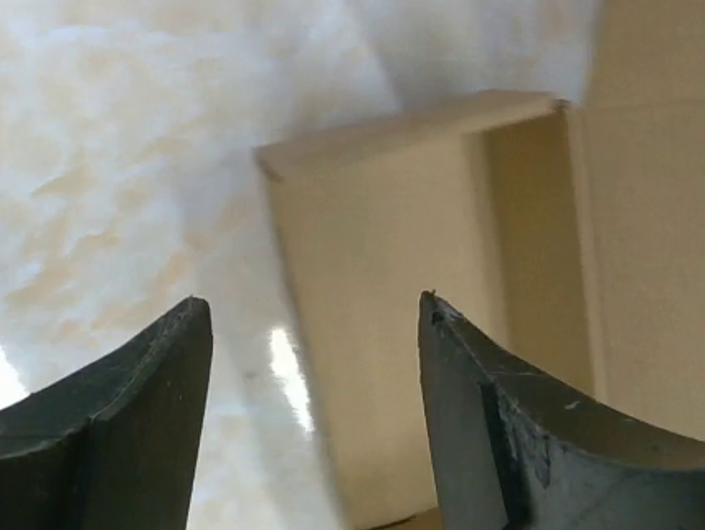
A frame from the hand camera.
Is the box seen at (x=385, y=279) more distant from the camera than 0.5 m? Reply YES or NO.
NO
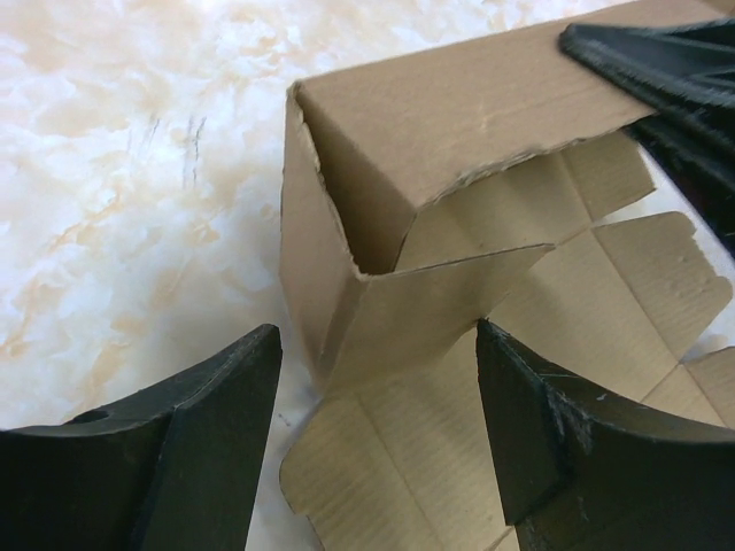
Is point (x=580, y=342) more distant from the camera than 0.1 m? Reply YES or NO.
YES
